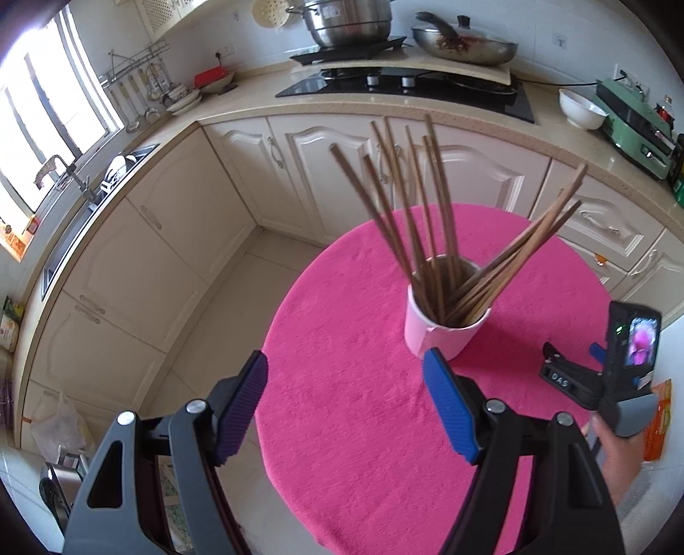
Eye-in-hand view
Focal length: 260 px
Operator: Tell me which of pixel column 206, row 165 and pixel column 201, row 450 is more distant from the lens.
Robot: pixel column 206, row 165
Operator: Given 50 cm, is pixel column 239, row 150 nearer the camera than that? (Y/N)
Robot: N
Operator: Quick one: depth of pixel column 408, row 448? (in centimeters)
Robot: 24.7 cm
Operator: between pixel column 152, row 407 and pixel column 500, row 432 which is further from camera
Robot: pixel column 152, row 407
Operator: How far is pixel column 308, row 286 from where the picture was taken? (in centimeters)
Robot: 38.2 cm
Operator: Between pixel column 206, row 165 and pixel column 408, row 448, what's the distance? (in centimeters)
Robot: 120.2 cm
